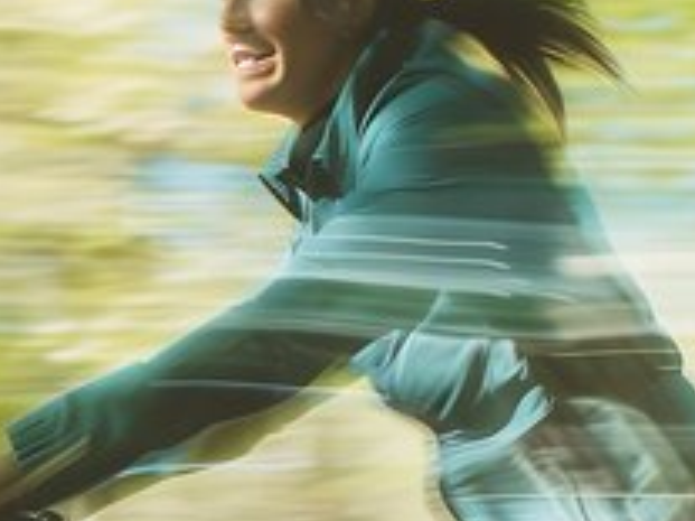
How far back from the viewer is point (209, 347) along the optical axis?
5.61 feet

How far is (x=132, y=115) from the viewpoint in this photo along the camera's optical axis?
2.33 m

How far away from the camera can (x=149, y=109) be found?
7.64 ft

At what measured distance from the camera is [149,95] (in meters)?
2.33

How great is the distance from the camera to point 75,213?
2332 mm

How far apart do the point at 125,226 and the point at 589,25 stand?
20.9 inches

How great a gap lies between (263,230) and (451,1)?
0.46m

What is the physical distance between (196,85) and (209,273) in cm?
20

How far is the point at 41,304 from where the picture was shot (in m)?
2.33

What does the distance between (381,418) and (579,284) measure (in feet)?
1.18

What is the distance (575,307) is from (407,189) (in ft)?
0.80

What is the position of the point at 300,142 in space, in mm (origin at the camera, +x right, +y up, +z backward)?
(-41, 102, -1893)

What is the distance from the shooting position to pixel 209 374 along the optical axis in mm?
1719

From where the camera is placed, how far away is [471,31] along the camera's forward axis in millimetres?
1950

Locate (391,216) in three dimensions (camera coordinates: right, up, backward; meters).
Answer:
(0.04, 0.04, -1.81)

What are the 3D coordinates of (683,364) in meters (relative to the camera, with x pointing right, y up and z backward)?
(0.31, -0.10, -2.03)

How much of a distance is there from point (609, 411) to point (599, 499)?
0.08 m

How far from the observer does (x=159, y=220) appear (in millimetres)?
2328
